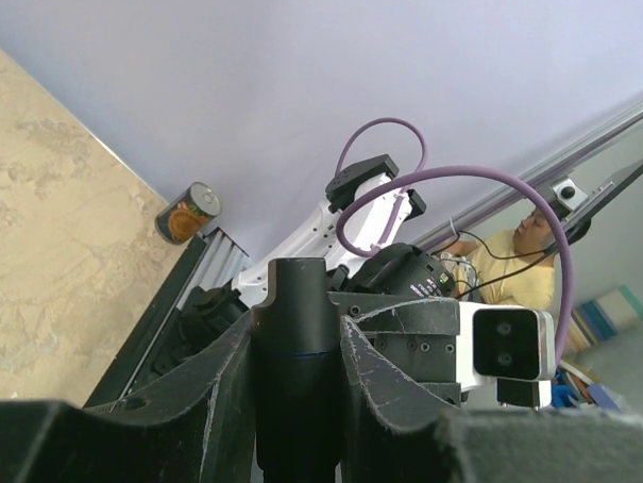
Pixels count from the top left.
how far away is the can @ (187, 213) from the camera in this shot
I need it in cm. Round it. Number only.
Answer:
75
how far away is the spot at (286, 355) from the camera in this shot
I need it in cm. Round it. Number only.
Answer:
11
how far away is the spot at (633, 380) from the camera in this shot
I need it in cm. Round it. Number only.
Answer:
234
how far away is the spot at (170, 188) from the camera in this shot
I need it in cm. Round it. Number only.
Answer:
88
